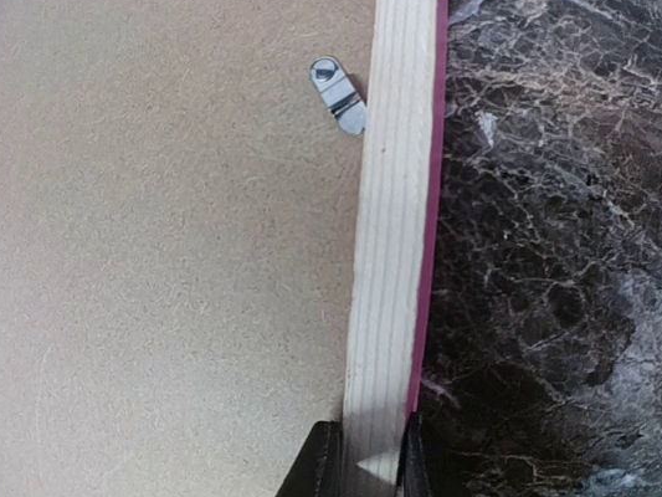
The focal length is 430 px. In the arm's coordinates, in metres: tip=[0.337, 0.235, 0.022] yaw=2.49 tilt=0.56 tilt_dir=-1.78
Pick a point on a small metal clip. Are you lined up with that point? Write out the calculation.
Small metal clip: pixel (342, 100)
Going straight down, the gripper lands at: (380, 426)
Error right in the image ≈ -0.008 m
Error up in the image ≈ 0.083 m
Image right, in the arm's axes = (cos(yaw), sin(yaw)) = (cos(2.49), sin(2.49)) = (-0.795, 0.606)
Image up, in the arm's axes = (-sin(yaw), cos(yaw)) = (-0.606, -0.795)
Move = error right * image right + error up * image up = -0.008 * (-0.795, 0.606) + 0.083 * (-0.606, -0.795) = (-0.044, -0.071) m
New position = tip + move = (0.337, 0.235) + (-0.044, -0.071) = (0.293, 0.164) m
Length of the move = sqrt((-0.044)^2 + (-0.071)^2) = 0.084 m
Lined up (within 0.02 m)? 0.084 >= 0.02, so no
